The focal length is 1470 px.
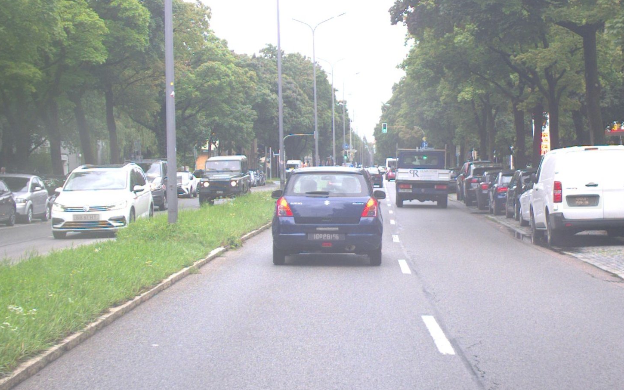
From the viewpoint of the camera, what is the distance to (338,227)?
2137cm

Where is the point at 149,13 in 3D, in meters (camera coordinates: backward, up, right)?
(-57.84, 7.09, -6.36)

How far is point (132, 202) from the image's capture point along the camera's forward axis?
110 ft

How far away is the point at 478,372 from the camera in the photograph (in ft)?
36.5

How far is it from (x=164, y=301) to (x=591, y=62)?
3501 centimetres

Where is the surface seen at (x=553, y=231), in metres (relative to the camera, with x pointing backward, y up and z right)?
(-31.26, -0.77, 5.12)

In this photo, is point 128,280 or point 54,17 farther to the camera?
point 54,17

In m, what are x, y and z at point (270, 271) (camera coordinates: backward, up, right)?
(-21.21, -1.09, -0.60)

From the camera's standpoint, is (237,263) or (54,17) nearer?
(237,263)

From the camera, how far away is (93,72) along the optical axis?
60.2m

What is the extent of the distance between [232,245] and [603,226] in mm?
7244

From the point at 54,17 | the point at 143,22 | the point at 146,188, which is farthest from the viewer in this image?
the point at 143,22

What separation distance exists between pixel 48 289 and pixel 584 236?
1680 cm

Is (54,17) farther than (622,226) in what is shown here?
Yes

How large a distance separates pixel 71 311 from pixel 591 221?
17.4 meters

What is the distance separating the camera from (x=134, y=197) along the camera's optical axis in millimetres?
33721

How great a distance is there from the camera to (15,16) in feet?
145

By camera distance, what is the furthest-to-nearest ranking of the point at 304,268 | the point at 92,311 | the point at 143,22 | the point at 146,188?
the point at 143,22 > the point at 146,188 > the point at 304,268 > the point at 92,311

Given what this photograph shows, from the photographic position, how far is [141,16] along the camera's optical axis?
5747 cm

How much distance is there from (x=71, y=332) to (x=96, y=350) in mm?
254

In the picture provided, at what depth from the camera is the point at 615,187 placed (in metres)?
28.0

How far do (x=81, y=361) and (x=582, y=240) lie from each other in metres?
19.1

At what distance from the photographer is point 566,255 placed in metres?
26.6
